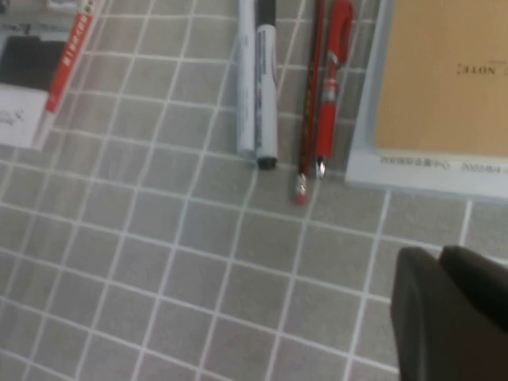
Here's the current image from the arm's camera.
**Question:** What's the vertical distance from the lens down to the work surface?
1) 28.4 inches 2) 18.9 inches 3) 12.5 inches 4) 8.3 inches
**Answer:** 3

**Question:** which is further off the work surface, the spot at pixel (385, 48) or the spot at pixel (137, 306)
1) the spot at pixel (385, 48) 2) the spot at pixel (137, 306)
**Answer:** 1

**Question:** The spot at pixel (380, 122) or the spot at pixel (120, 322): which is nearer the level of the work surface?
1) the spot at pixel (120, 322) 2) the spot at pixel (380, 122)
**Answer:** 1

